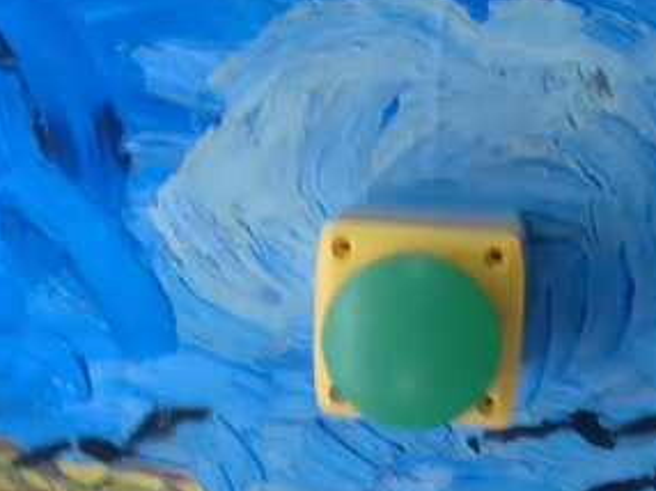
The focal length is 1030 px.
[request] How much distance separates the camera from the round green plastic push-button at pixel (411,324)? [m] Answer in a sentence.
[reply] The estimated depth of the round green plastic push-button at pixel (411,324) from the camera is 0.338 m.
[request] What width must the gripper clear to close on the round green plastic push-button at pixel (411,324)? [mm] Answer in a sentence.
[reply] The span of the round green plastic push-button at pixel (411,324) from edge to edge is 59 mm.
